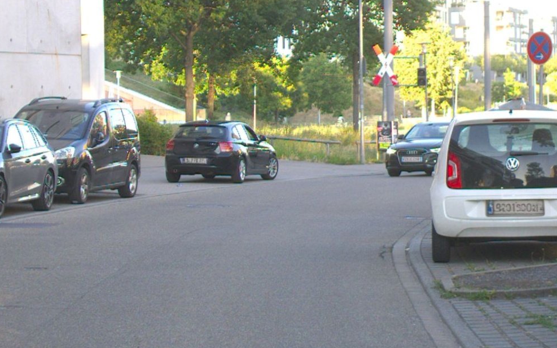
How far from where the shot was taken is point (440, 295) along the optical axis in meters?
16.7

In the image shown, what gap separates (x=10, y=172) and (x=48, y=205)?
4.19m

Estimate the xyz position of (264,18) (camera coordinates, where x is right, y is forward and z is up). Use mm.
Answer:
(-464, 67040, 5344)

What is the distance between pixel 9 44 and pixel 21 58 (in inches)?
19.9

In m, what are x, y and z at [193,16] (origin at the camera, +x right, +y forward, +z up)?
(-2.87, 65.43, 5.33)

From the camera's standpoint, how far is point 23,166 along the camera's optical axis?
2835cm

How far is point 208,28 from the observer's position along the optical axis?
224ft

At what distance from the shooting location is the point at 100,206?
106 feet

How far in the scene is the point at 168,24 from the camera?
65.0 metres

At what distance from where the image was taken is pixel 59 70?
42494 millimetres

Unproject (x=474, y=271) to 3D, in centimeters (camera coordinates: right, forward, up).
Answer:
(188, 1857, -93)

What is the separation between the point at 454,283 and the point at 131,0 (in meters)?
50.5

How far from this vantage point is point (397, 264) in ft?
64.1

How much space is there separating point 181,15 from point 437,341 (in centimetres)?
5235

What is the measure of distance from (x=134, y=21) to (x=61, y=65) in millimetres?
23422

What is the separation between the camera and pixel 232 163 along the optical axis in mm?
43526

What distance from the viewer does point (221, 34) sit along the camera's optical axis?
2761 inches
